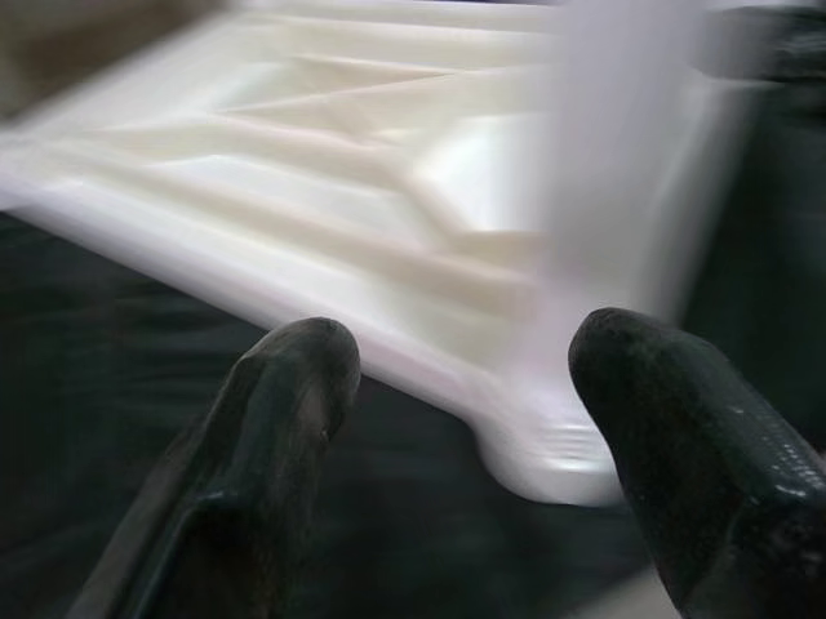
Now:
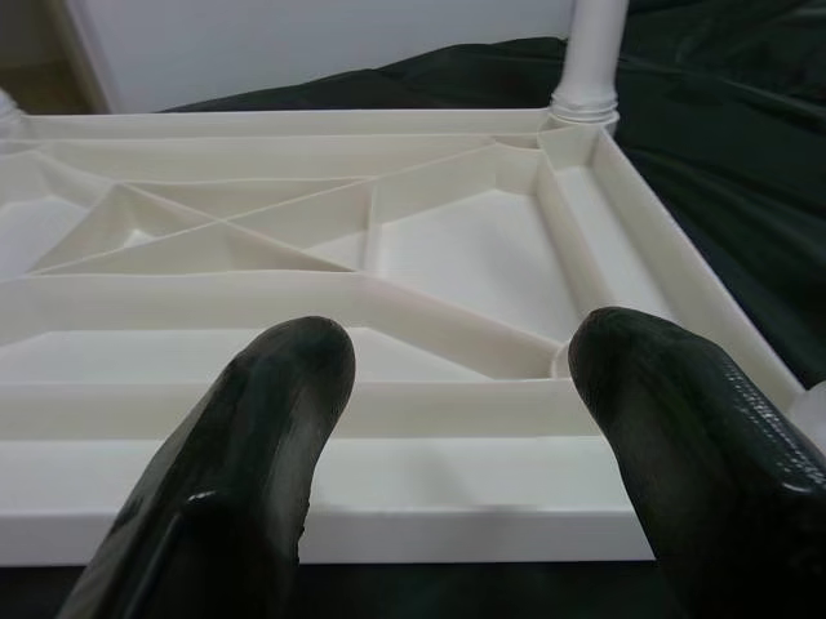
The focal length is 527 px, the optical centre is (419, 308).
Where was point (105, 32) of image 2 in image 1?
out of view
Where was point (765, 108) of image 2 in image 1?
out of view
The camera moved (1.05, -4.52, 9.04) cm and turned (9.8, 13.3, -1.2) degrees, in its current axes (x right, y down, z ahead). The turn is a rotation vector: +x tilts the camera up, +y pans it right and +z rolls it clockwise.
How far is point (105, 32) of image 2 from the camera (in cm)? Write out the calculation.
Match in image 1: out of view, so can't triangulate
Depth ≈ 51.5 cm
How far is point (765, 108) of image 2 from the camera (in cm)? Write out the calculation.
Match in image 1: out of view, so can't triangulate
Depth ≈ 51.8 cm
